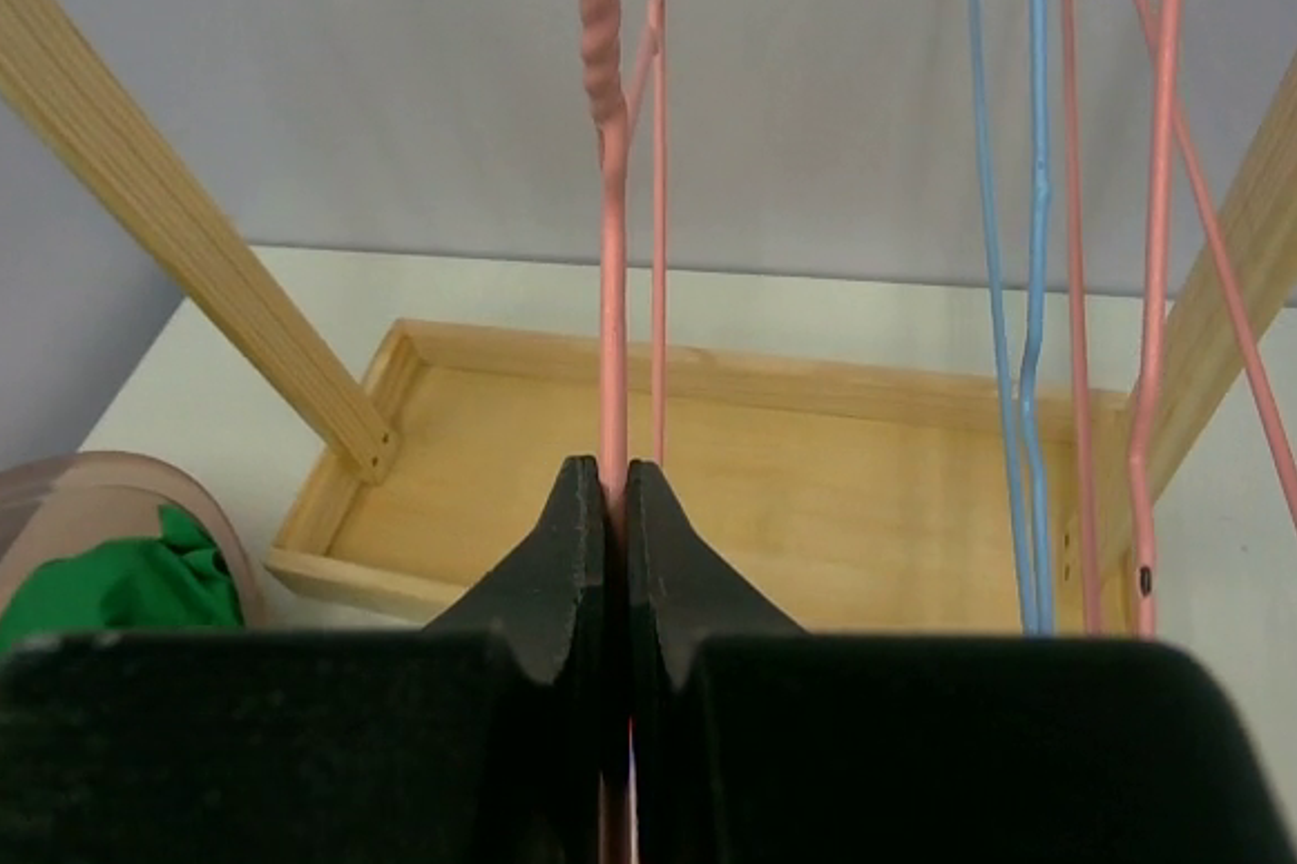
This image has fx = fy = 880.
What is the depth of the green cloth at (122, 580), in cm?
56.0
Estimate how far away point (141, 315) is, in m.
0.914
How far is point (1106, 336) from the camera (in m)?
0.677
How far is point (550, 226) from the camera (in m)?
0.806
